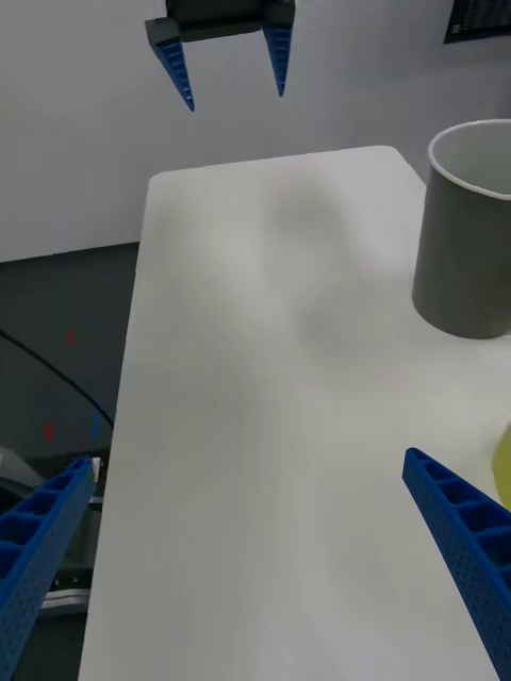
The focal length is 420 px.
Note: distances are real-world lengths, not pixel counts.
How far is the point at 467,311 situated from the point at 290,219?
1.327 feet

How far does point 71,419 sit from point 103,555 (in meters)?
1.042

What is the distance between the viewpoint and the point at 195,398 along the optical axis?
55.7 cm

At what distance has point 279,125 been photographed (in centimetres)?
174.7

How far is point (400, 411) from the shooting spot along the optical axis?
0.522 metres

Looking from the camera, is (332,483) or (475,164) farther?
(475,164)

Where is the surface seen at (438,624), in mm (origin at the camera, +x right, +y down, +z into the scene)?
(167, 250, 369)

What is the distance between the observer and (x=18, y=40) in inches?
56.38

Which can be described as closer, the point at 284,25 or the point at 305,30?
the point at 284,25

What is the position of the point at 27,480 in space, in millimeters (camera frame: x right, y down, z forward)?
(-384, 232, 708)

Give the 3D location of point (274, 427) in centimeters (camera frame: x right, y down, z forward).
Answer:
(2.8, 10.2, 52.0)

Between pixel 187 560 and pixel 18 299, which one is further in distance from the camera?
pixel 18 299

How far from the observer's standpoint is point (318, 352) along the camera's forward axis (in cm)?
59.6

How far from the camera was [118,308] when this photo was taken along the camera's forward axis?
1760 mm

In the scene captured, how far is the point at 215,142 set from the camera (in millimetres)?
1760

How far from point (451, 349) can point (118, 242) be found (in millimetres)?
1802

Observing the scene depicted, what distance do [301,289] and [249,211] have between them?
269 millimetres

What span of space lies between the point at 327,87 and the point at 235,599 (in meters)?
1.832

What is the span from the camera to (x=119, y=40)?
1.465 m

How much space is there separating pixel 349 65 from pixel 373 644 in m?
1.870

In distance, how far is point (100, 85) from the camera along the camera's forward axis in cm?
155.5

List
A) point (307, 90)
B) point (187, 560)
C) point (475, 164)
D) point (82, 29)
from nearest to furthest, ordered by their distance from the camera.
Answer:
point (187, 560)
point (475, 164)
point (82, 29)
point (307, 90)

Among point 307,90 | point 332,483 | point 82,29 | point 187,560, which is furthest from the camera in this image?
point 307,90
